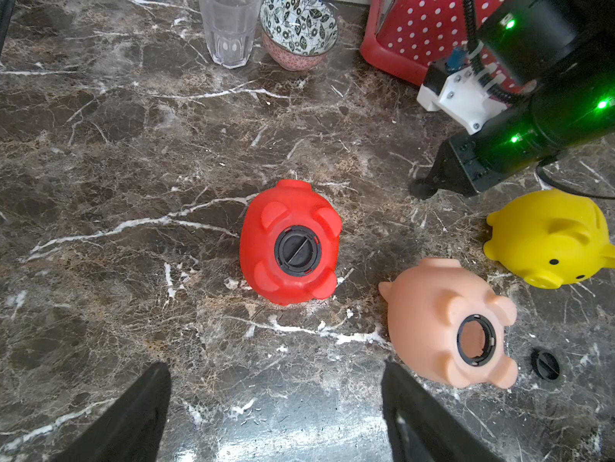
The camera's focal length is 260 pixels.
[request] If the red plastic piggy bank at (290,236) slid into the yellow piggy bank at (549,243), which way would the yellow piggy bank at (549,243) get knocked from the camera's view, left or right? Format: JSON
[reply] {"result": "right"}
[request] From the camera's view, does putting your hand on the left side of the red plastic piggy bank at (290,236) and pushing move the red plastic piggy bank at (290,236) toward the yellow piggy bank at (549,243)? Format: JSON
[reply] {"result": "yes"}
